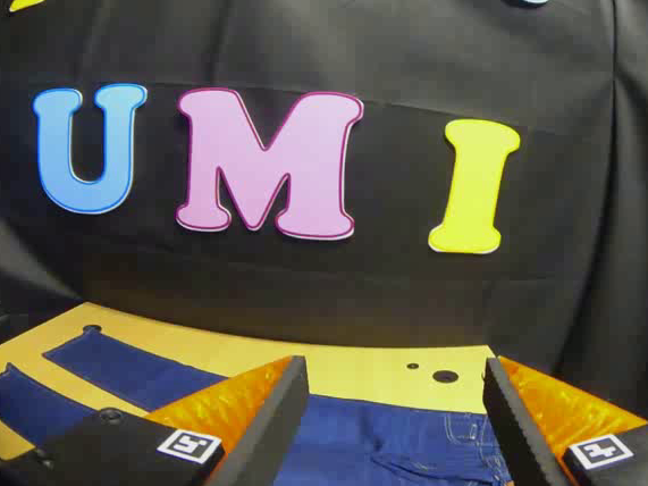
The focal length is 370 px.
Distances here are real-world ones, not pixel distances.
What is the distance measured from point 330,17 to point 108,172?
58.2cm

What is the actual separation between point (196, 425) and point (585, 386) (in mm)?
959

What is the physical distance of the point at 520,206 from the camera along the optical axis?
668 mm

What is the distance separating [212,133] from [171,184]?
148mm

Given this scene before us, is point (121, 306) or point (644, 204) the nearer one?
point (644, 204)

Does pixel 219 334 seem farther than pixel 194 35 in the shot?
Yes

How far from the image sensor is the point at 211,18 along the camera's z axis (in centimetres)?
56.3

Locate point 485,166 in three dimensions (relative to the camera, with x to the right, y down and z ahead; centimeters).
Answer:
(31.2, -16.6, 64.2)

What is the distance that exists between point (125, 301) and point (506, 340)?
937 millimetres

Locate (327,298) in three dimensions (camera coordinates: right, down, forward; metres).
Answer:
(0.004, 0.131, 0.753)

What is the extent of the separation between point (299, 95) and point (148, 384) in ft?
2.175

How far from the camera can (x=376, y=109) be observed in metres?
0.616

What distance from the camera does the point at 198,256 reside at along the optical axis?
0.739m

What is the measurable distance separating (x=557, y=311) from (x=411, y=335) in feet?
1.243

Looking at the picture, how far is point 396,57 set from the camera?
0.579 m

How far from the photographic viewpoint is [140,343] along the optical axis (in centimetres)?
71.9

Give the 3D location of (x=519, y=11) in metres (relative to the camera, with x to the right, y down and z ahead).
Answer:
(0.382, -0.536, 0.521)

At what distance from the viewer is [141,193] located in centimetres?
69.9

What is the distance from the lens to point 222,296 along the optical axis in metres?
0.767

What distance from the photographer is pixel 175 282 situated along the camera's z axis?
0.766 m
